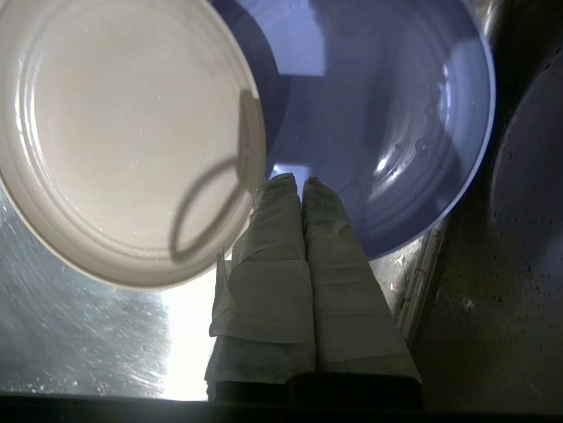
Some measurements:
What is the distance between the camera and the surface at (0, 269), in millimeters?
288mm
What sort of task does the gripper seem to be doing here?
Handling dishes at a sink
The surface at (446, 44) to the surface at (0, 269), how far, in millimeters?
367mm
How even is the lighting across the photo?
It is uneven, with bright glare on the metal surface and dark shadow at the right side.
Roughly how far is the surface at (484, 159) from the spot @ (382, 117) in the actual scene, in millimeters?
70mm
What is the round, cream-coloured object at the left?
A plate
